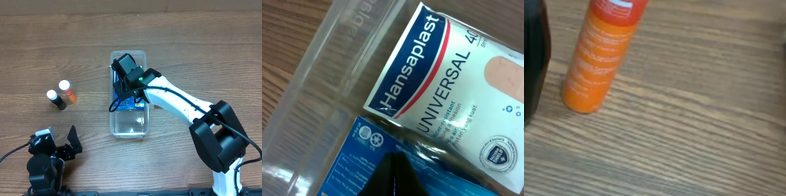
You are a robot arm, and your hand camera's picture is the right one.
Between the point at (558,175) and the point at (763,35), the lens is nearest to the point at (558,175).
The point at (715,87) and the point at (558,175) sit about 5.5 inches from each other.
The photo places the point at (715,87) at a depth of 12.8 inches.
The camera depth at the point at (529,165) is 9.1 inches.
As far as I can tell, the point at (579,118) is 10.4 inches from the camera.
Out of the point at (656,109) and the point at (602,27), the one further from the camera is the point at (656,109).
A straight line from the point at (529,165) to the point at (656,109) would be 3.8 inches long.
